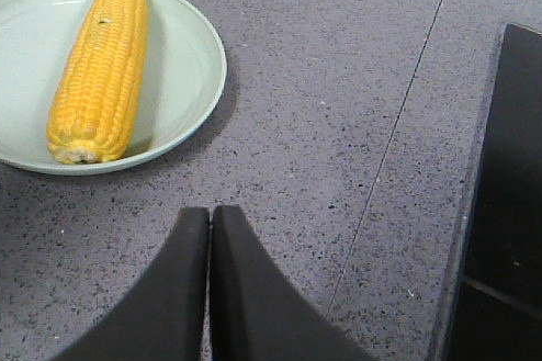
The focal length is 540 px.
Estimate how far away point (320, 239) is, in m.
0.323
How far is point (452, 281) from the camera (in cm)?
31.6
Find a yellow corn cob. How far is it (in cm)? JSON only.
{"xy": [94, 105], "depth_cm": 31.1}
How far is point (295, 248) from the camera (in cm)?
31.7
